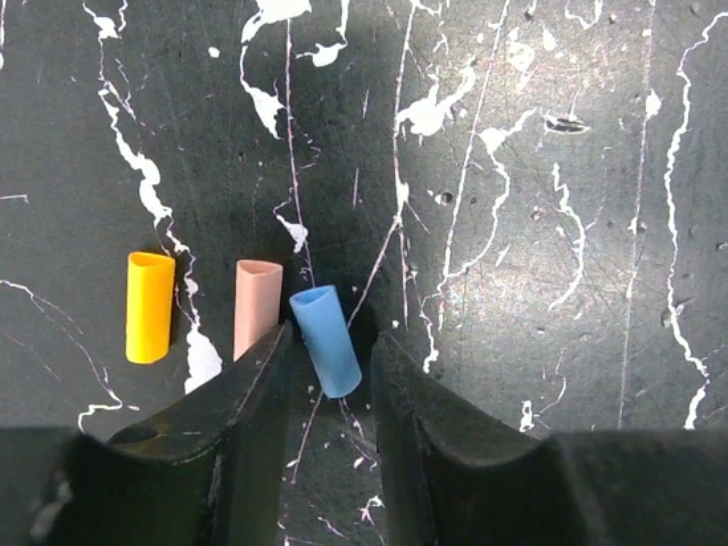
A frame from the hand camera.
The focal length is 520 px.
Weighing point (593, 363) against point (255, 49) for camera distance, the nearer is point (255, 49).
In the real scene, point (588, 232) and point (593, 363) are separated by 4.0 centimeters, point to point.
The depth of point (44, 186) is 14.0 centimeters.
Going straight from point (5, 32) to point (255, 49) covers 6.5 centimeters.
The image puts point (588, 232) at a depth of 14.3 centimeters.
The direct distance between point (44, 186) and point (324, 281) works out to 8.3 centimeters.
